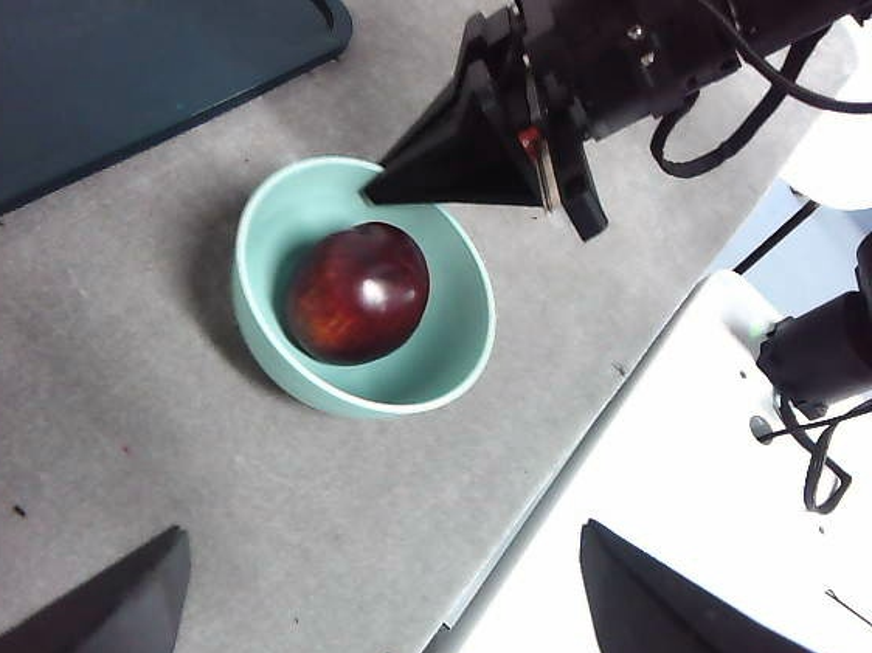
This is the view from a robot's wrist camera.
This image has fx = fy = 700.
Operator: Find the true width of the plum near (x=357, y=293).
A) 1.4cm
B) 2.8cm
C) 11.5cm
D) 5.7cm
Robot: D)
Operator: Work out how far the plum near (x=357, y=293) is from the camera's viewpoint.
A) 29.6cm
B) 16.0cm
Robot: A)
